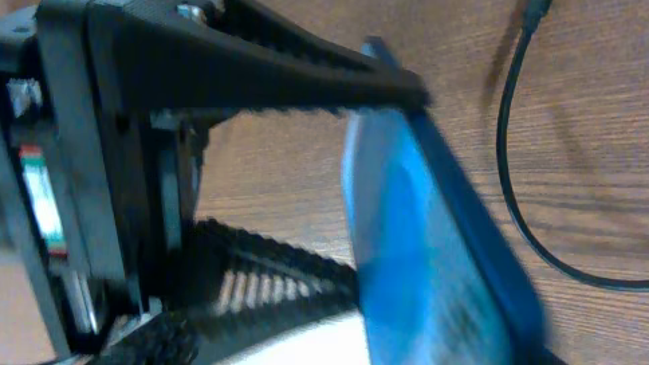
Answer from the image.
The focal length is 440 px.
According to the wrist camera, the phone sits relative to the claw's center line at 1.3 cm up.
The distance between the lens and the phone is 8.3 cm.
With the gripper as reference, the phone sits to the right.
